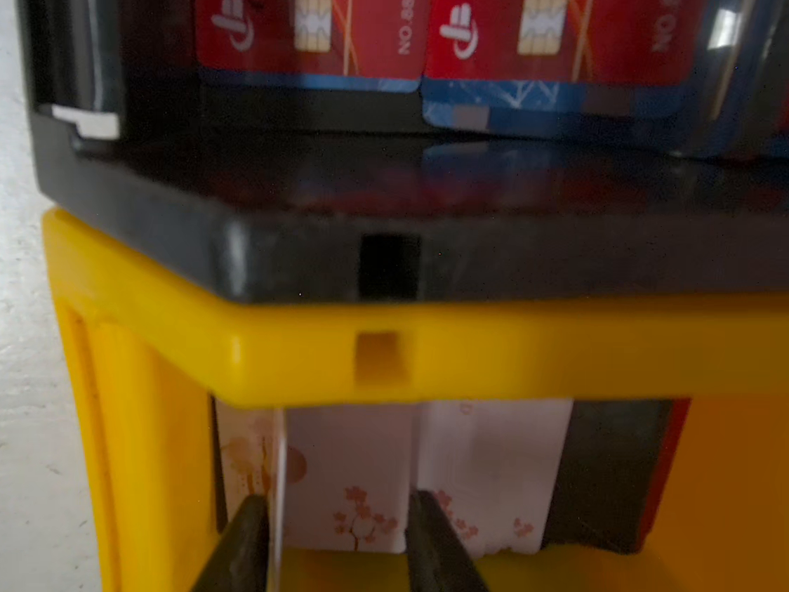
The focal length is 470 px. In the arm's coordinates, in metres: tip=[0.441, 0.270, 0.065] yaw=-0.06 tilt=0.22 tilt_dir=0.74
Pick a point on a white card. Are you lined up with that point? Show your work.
White card: pixel (489, 446)
Going straight down, the gripper lands at: (326, 409)
Gap right in the image ≈ 0.047 m
Gap up in the image ≈ -0.014 m
Image right, in the arm's axes = (cos(yaw), sin(yaw)) = (cos(-0.06), sin(-0.06)) = (0.998, -0.060)
Image up, in the arm's axes = (-sin(yaw), cos(yaw)) = (0.060, 0.998)
Move = gap right * image right + gap up * image up = 0.047 * (0.998, -0.060) + (-0.014) * (0.060, 0.998) = (0.046, -0.017) m
New position = tip + move = (0.441, 0.270) + (0.046, -0.017) = (0.487, 0.253) m
Length of the move = sqrt(0.046^2 + (-0.017)^2) = 0.049 m
Lined up (within 0.02 m)? 0.049 >= 0.02, so no
